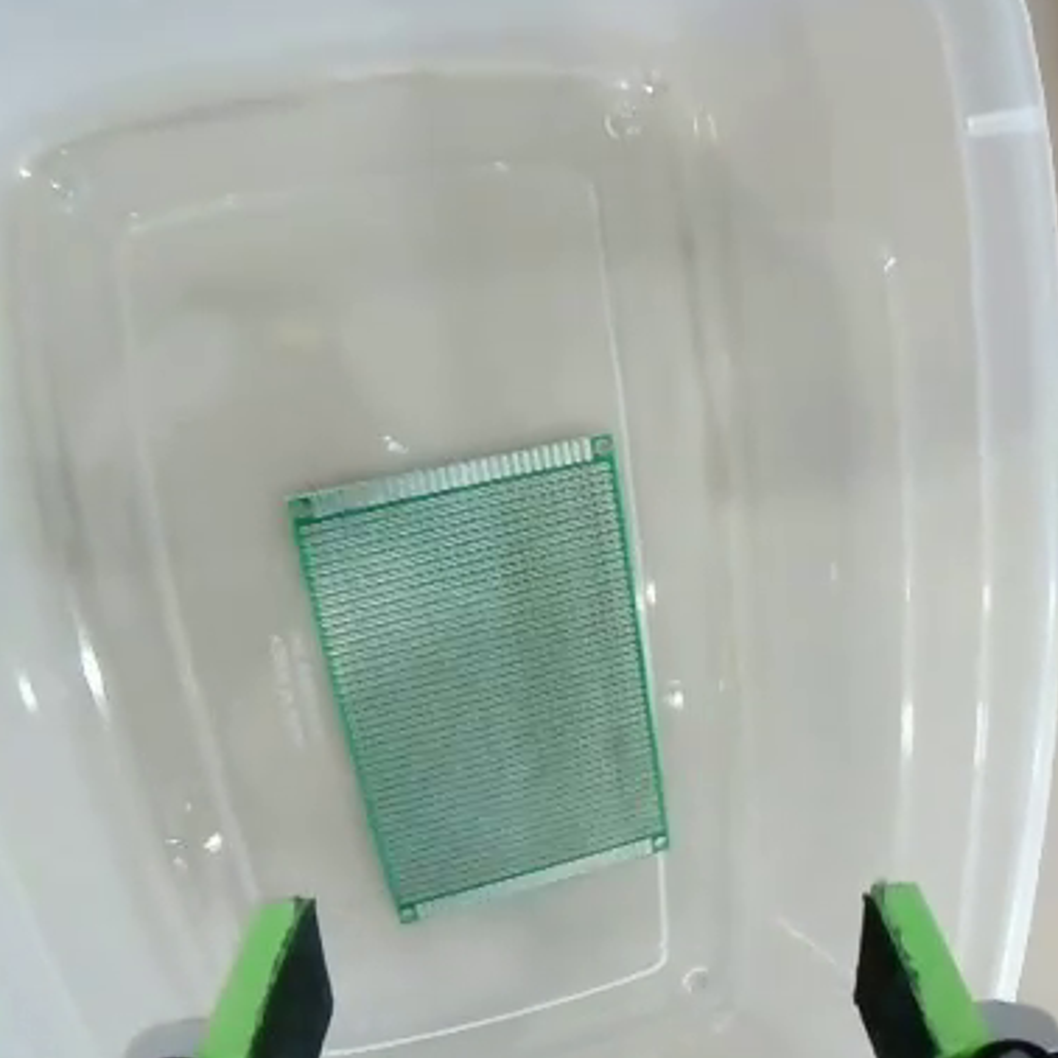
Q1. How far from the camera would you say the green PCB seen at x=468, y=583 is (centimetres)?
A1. 24.4 cm

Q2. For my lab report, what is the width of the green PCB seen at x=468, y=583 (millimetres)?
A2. 80 mm

